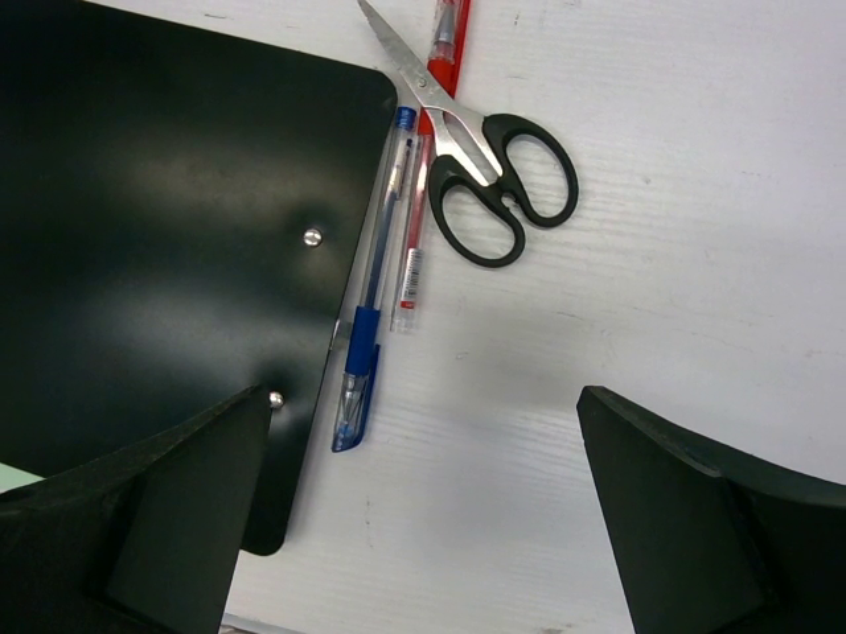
A graduated filter darkens the photo progressively toward its top edge. Which of the red pen seen at (421, 218) or the blue pen seen at (369, 324) gets darkened more?
the red pen

A graduated filter darkens the photo progressively toward its top edge. Which of the blue pen seen at (369, 324) or the red pen seen at (421, 218) gets darkened more?
the red pen

